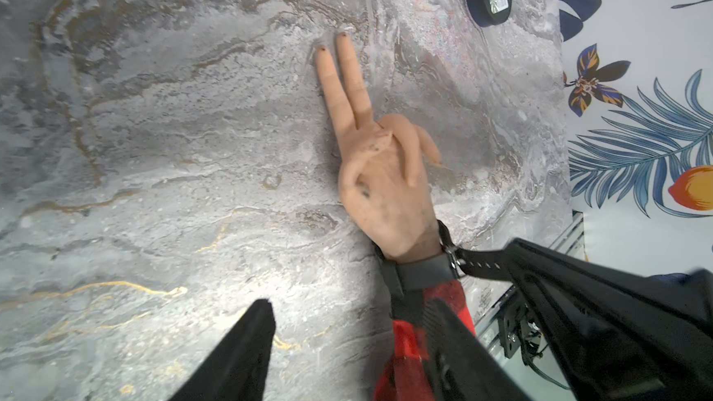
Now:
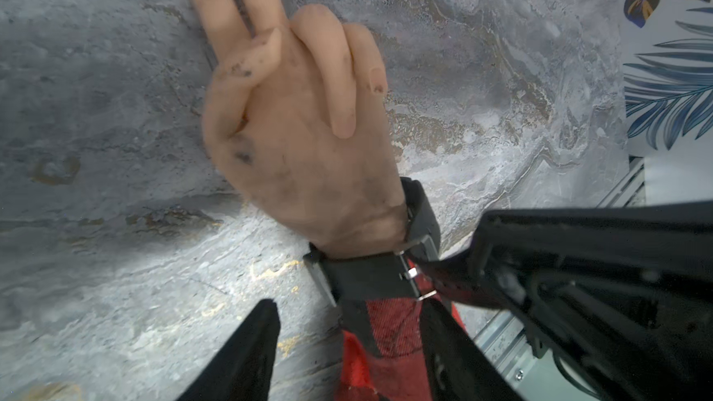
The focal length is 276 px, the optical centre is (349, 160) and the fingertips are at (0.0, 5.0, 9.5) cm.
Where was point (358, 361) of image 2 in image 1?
[406, 339]
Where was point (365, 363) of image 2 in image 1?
[411, 340]
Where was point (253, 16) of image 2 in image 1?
[360, 116]
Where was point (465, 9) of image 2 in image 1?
[471, 100]
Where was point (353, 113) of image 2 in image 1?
[420, 174]
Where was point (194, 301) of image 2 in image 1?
[319, 271]
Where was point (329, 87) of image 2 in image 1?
[408, 159]
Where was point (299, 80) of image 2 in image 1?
[389, 153]
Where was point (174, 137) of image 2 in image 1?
[322, 168]
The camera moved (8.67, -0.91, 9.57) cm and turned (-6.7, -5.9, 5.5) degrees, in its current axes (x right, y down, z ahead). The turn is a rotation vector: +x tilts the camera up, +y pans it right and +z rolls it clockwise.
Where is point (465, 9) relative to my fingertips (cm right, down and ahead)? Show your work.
In image 1: (471, 100)
Lens distortion: small
Corrected for the turn = (471, 100) rotated by (6.7, 5.9, -5.5) degrees = (503, 47)
Disparity in x = 503 - 465 = 38 px
Pixels from centre = 503 - 349 = 154 px
Depth = (focal length × move right - pixels from centre × move ahead) / disparity = (276 × 8.67 - 154 × 9.57) / 38 = (2392.92 - 1473.78) / 38 = 919.14 / 38 = 24.2 cm
Right of the camera ≈ 10.2 cm
Down from the camera ≈ -12.4 cm
Offset = (right, down, depth) - fingertips = (10.2, -12.4, 24.2) - (0.0, 5.0, 9.5) = (10.2, -17.4, 14.7) cm
Between the fingers? no
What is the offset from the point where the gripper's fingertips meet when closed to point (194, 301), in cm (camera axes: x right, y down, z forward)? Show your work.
In image 1: (319, 271)
Lens distortion: small
Corrected for the turn = (319, 271) rotated by (6.7, 5.9, -5.5) degrees = (357, 236)
Disparity in x = 357 - 194 = 163 px
Pixels from centre = 357 - 349 = 8 px
Depth = (focal length × move right - pixels from centre × move ahead) / disparity = (276 × 8.67 - 8 × 9.57) / 163 = (2392.92 - 76.56) / 163 = 2316.36 / 163 = 14.2 cm
Right of the camera ≈ -8.0 cm
Down from the camera ≈ 6.9 cm
Offset = (right, down, depth) - fingertips = (-8.0, 6.9, 14.2) - (0.0, 5.0, 9.5) = (-8.0, 1.9, 4.7) cm
Between the fingers? no
